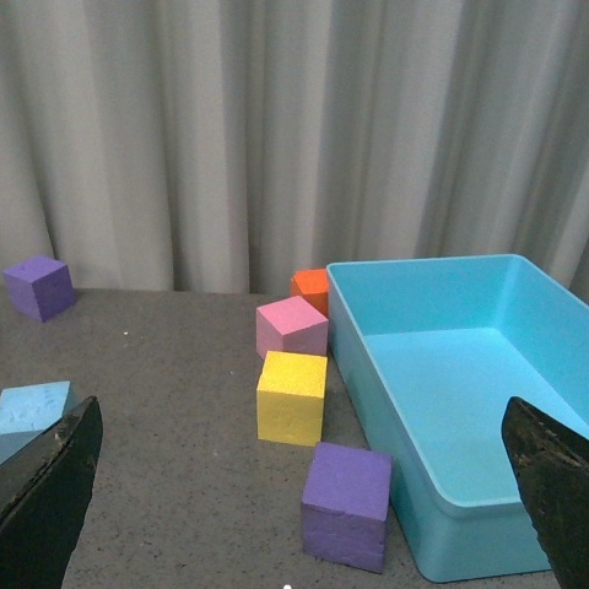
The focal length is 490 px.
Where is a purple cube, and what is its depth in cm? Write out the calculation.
Position in the image: (39, 287)
Edges: (10, 298), (70, 278)
Span in pixels = √((70 - 10)² + (298 - 278)²) = 63 px
Actual span ≈ 8.3 cm
Depth = focal length × actual span / span in pixels = 490 × 8.3 / 63 = 64.6 cm
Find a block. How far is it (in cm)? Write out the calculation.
Position in the image: (347, 481)
Edges: (340, 563), (349, 448)
Span in pixels = √((349 - 340)² + (563 - 448)²) = 115 px
Actual span ≈ 8.1 cm
Depth = focal length × actual span / span in pixels = 490 × 8.1 / 115 = 34.5 cm
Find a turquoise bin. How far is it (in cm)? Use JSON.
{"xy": [438, 338], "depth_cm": 60.2}
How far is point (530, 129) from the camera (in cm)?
57.7
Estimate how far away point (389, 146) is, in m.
0.635
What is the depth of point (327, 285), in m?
0.598
